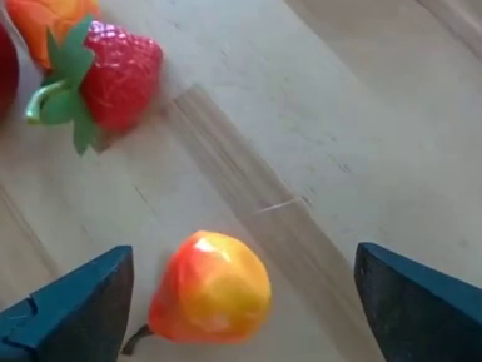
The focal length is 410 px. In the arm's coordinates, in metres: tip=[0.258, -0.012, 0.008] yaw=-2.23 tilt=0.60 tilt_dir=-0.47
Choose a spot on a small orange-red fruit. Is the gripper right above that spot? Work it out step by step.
Small orange-red fruit: pixel (212, 286)
Where the gripper would land: (254, 267)
Offset right in the image ≈ -0.010 m
Offset up in the image ≈ -0.005 m
Image right, in the arm's axes = (cos(yaw), sin(yaw)) = (cos(-2.23), sin(-2.23)) = (-0.612, -0.790)
Image up, in the arm's axes = (-sin(yaw), cos(yaw)) = (0.790, -0.612)
Move = offset right * image right + offset up * image up = -0.010 * (-0.612, -0.790) + (-0.005) * (0.790, -0.612) = (0.002, 0.011) m
New position = tip + move = (0.258, -0.012) + (0.002, 0.011) = (0.260, -0.001) m
Length of the move = sqrt(0.002^2 + 0.011^2) = 0.011 m
Lined up (within 0.02 m)? 0.011 < 0.02, so yes
